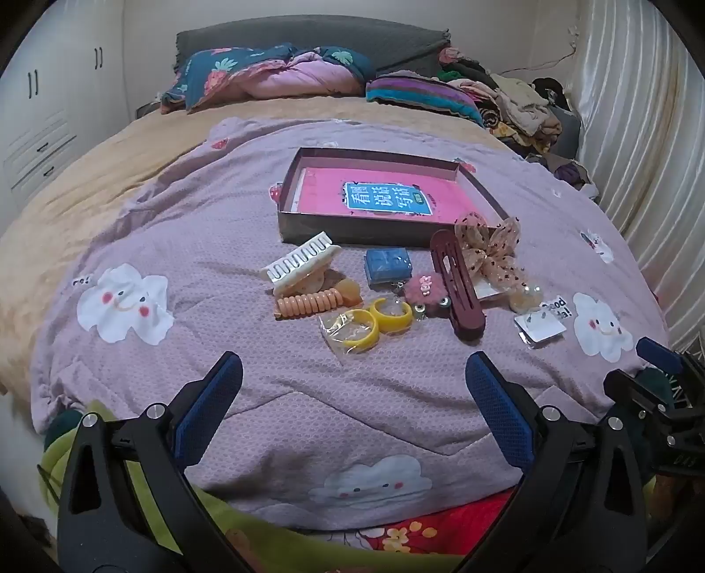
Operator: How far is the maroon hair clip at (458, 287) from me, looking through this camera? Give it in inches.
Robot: 10 in
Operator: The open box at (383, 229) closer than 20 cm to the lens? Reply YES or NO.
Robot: NO
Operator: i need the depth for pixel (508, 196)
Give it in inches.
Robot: 18 in
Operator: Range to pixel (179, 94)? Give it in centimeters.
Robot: 97 cm
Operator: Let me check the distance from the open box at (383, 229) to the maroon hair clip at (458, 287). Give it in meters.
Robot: 0.10 m
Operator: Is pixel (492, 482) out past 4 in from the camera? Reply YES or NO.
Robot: YES
